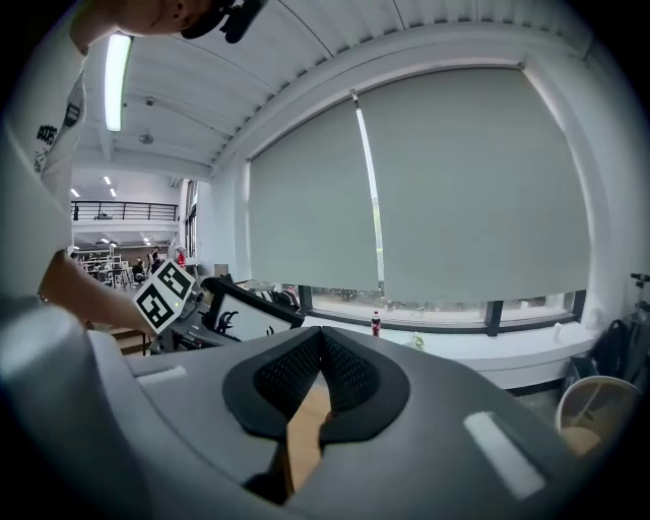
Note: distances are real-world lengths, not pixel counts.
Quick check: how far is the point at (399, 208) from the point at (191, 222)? 667.9 cm.
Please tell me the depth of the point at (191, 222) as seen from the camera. 462.8 cm.
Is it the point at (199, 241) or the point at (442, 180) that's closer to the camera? The point at (442, 180).
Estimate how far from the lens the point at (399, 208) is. 99.7 cm.
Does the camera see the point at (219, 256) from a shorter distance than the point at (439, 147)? No.
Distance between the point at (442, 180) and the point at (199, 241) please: 426.5 cm.
